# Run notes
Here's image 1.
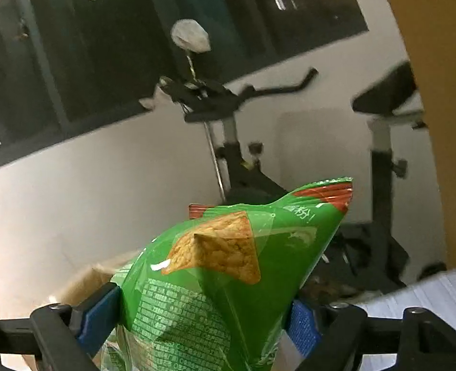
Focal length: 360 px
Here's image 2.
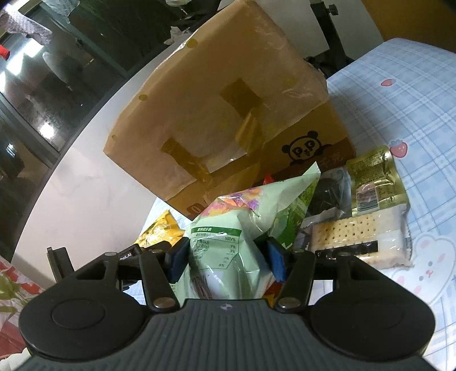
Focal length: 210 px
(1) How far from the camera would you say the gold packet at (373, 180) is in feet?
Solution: 0.6
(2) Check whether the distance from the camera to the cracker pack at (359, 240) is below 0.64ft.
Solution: Yep.
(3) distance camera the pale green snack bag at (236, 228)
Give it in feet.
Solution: 0.4
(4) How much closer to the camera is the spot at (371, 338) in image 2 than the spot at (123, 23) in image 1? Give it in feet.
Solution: 5.1
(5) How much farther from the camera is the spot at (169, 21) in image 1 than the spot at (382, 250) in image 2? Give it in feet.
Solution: 5.2
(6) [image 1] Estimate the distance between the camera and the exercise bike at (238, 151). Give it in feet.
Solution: 4.2
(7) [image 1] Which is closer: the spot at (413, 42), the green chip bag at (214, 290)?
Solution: green chip bag at (214, 290)
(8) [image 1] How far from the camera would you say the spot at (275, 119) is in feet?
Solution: 4.7
